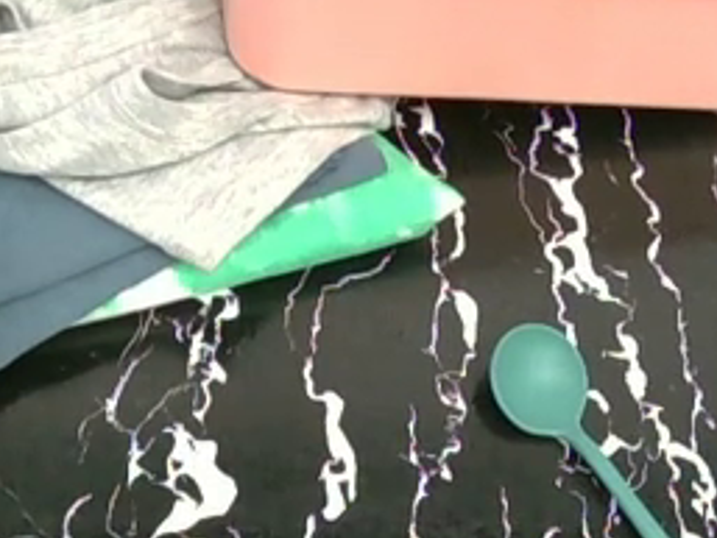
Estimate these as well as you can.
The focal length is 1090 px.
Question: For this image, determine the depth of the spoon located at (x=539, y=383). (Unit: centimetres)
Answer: ~42.7 centimetres

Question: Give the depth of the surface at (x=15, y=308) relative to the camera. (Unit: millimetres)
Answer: ~402 millimetres

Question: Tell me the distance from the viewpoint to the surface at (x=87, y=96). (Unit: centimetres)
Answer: ~40.8 centimetres

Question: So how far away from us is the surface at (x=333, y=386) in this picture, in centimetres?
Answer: ~43.0 centimetres

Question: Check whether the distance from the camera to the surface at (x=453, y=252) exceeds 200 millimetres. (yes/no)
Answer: Yes

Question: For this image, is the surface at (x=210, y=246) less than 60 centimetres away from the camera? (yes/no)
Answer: Yes

